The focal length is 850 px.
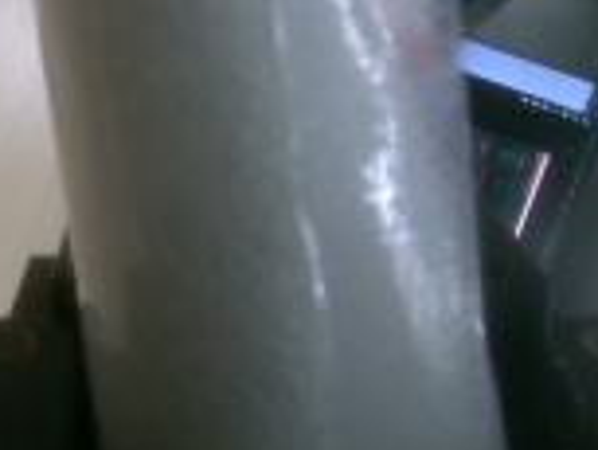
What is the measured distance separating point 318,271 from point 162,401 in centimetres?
1.6

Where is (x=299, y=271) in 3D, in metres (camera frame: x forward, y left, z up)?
(0.065, 0.000, -0.003)

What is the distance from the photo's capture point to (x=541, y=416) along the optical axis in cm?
7.5

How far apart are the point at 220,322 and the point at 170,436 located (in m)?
0.010

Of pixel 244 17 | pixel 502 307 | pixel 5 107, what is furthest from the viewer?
pixel 5 107

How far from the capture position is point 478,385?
0.073 meters

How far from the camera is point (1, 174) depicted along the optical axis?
1.368ft

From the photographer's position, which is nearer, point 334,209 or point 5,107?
point 334,209

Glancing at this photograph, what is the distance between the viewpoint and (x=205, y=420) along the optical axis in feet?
0.218

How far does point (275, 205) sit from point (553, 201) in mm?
3838

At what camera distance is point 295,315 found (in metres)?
0.065

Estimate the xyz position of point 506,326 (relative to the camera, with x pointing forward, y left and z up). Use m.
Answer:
(0.081, -0.018, -0.009)

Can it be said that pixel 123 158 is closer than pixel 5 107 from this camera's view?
Yes

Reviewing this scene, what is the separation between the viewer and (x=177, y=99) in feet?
0.204

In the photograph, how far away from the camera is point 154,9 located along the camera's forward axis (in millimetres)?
61

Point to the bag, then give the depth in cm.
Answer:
(256, 76), 6.2 cm

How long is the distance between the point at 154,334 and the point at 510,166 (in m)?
3.775

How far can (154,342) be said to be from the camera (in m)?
0.067
